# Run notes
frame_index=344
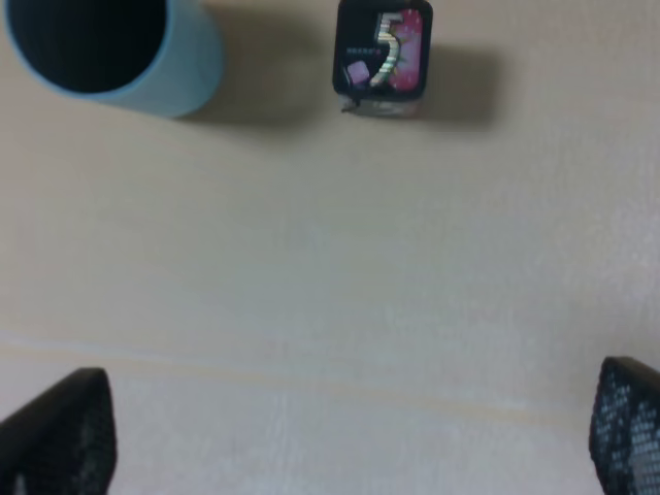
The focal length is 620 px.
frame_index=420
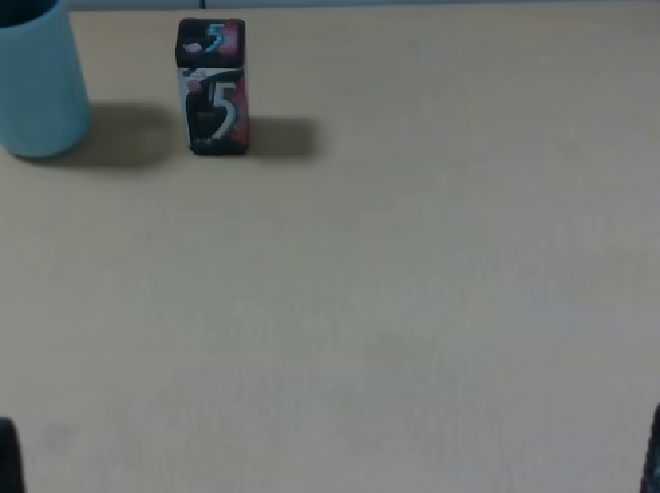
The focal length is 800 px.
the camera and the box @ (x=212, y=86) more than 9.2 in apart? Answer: yep
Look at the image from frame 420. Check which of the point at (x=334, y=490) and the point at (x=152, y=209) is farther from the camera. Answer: the point at (x=152, y=209)
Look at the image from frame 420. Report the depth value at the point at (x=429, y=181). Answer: 21.1 in
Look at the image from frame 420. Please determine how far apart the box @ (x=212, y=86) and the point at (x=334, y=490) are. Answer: 10.2 in
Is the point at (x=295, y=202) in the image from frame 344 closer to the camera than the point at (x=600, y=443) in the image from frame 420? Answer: yep
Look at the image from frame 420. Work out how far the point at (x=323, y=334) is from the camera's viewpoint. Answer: 17.9 in
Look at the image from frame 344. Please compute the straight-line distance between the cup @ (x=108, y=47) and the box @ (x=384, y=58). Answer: 5.9 in
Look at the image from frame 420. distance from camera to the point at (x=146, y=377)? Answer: 17.1 in
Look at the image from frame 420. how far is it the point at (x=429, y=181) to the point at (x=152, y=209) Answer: 7.2 in
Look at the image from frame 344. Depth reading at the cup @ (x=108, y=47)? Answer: 12.7 in
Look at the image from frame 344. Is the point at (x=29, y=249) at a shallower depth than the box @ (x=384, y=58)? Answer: nope
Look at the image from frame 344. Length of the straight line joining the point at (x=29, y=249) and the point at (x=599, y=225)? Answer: 13.0 in
